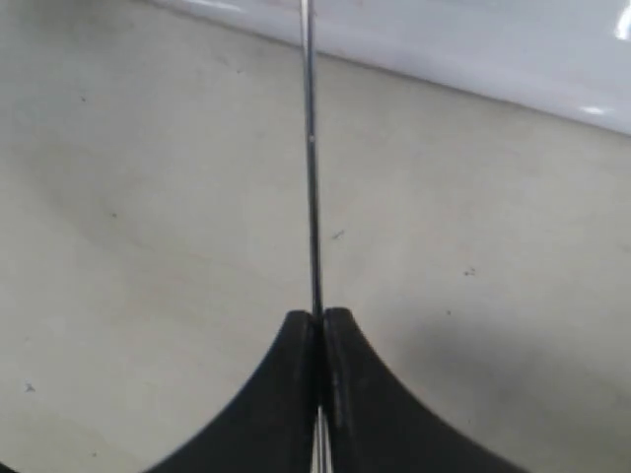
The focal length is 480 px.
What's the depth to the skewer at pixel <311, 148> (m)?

0.142 meters

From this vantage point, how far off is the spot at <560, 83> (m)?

0.119 meters

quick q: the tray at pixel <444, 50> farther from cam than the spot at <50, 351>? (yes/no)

No

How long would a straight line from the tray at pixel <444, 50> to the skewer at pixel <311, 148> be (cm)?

4.4 centimeters

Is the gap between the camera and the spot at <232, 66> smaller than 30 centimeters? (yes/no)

Yes

